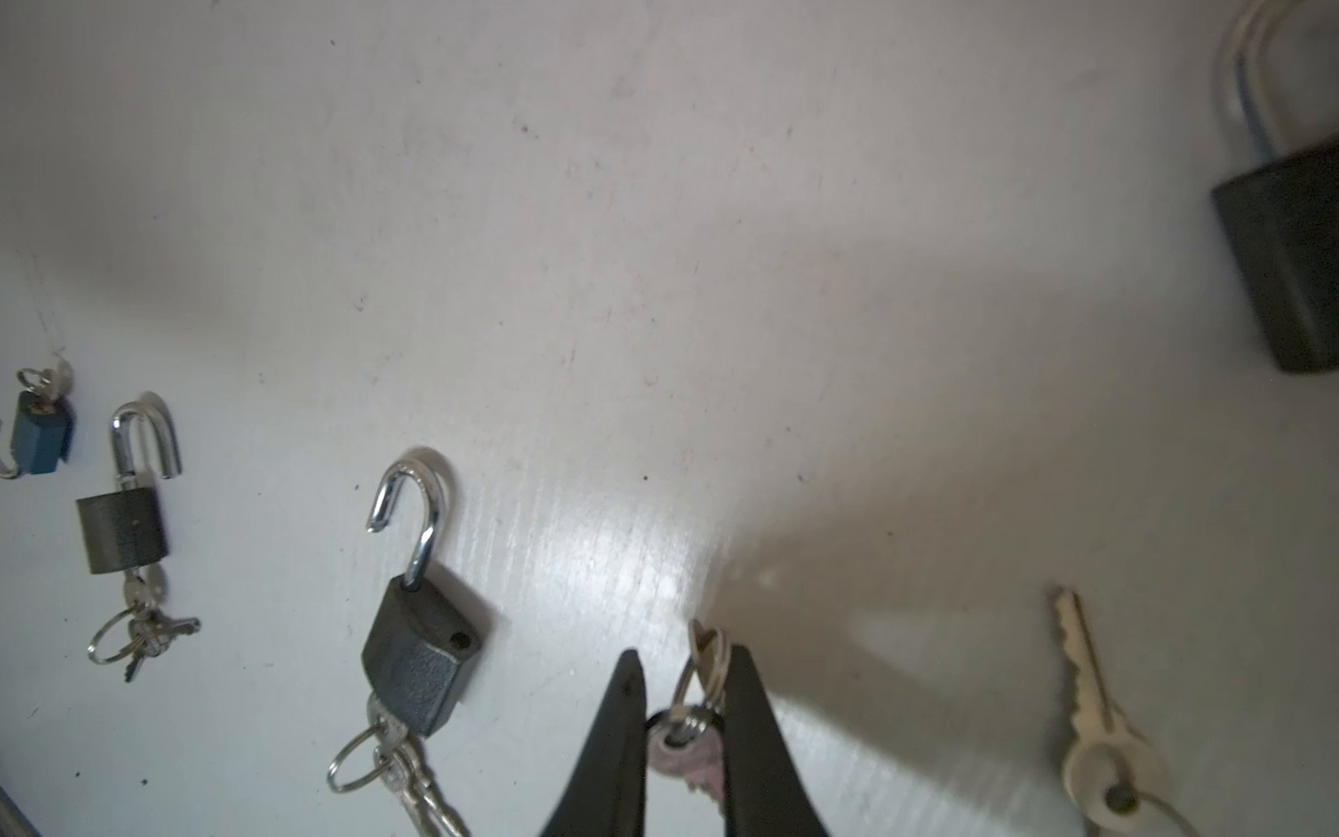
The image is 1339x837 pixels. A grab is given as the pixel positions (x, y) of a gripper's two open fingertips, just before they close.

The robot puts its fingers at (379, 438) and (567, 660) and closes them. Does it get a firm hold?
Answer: No

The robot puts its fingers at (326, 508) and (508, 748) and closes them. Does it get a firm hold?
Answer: Yes

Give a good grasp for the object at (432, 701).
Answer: [[331, 598], [557, 681]]

